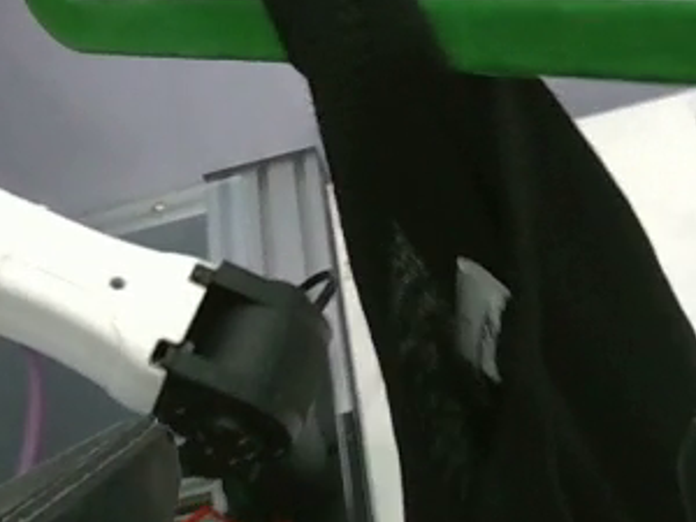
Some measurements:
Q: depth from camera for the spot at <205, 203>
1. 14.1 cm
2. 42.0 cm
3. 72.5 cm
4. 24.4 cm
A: 3. 72.5 cm
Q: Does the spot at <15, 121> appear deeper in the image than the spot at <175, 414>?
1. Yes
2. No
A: 1. Yes
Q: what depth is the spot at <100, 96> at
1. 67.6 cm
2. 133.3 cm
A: 1. 67.6 cm
